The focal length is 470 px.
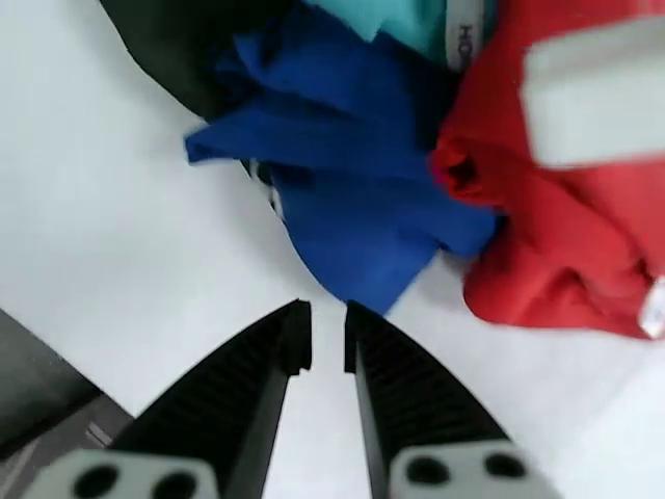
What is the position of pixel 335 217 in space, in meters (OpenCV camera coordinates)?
(0.001, -0.013, 0.191)

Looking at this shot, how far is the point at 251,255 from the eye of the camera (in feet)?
0.785

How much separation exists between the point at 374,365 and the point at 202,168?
0.167 metres

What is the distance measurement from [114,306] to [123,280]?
0.016 m

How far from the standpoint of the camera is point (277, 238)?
23.6 centimetres

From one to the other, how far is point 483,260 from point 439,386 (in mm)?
115

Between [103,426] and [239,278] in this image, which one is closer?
[239,278]

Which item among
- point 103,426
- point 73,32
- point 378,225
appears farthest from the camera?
point 103,426

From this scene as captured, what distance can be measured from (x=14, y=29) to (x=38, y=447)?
2.403 ft

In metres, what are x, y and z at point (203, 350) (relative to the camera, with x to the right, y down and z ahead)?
(-0.069, 0.054, 0.252)

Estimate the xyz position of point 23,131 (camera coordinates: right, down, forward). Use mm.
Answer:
(-166, -64, 253)

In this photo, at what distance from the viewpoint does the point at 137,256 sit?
25.1 cm

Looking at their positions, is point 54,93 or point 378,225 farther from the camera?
point 54,93

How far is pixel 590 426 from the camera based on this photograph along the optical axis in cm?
21.8

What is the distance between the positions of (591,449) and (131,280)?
245mm

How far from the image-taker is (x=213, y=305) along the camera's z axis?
247 mm

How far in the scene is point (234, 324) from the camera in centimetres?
24.6

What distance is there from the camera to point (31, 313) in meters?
0.270

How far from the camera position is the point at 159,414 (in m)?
0.088

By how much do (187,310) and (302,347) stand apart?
14.2cm

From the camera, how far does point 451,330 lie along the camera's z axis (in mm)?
224

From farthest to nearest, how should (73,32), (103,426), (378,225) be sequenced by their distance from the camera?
(103,426), (73,32), (378,225)
